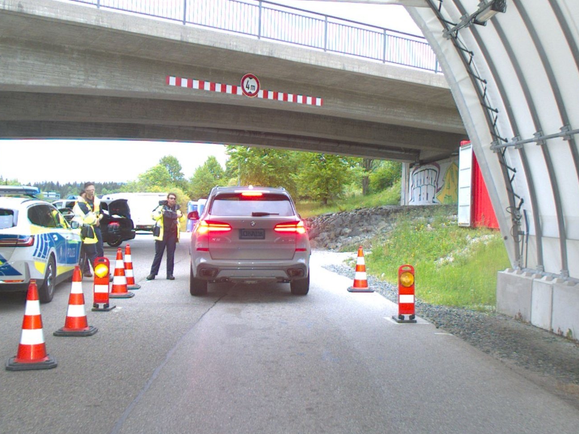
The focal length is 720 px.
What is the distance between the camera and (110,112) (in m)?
26.6

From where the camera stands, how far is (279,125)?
30729 millimetres

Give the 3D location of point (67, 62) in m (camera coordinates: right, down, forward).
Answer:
(-6.34, -4.20, 20.61)

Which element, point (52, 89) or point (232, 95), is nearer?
point (52, 89)

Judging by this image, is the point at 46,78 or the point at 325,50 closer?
the point at 46,78

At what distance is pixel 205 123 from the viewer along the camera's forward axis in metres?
28.7

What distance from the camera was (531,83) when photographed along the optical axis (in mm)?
9391

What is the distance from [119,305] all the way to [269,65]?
14189mm

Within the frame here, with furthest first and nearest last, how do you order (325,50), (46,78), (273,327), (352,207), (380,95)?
(352,207)
(380,95)
(325,50)
(46,78)
(273,327)

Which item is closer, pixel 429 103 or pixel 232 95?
pixel 232 95

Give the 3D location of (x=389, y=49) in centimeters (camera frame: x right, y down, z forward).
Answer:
(346, -552, 2485)

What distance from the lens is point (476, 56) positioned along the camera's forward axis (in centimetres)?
1047

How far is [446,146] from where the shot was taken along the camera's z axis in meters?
36.4

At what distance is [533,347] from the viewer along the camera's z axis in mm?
8075

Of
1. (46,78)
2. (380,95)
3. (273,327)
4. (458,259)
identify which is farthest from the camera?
(380,95)

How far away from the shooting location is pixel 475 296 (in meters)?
12.5

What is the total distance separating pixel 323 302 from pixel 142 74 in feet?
42.5

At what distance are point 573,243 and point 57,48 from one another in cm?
1569

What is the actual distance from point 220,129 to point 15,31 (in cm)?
1550

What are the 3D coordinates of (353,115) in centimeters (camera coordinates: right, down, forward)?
(236, -361, 2679)

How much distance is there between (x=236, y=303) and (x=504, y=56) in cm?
519

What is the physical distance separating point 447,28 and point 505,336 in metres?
4.63

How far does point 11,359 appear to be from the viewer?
692 cm
